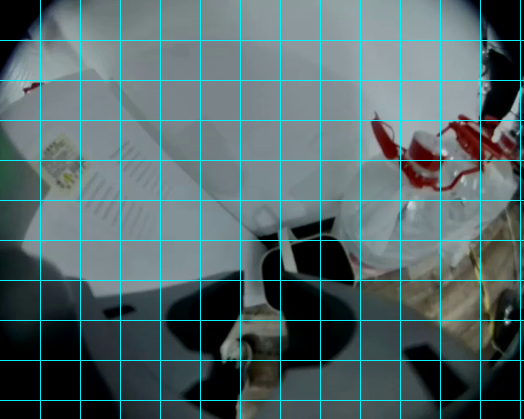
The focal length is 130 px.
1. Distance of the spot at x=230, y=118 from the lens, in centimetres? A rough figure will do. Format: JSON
{"result_cm": 20}
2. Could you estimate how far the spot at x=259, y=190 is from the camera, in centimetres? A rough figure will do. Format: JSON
{"result_cm": 36}
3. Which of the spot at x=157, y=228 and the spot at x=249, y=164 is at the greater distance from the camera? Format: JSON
{"result": "spot at x=249, y=164"}
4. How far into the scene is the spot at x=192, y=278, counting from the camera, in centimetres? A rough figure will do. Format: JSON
{"result_cm": 24}
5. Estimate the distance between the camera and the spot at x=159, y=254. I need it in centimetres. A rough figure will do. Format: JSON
{"result_cm": 19}
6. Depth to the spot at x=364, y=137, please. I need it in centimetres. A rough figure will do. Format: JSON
{"result_cm": 22}
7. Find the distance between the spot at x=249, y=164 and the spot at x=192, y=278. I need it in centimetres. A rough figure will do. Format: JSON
{"result_cm": 28}
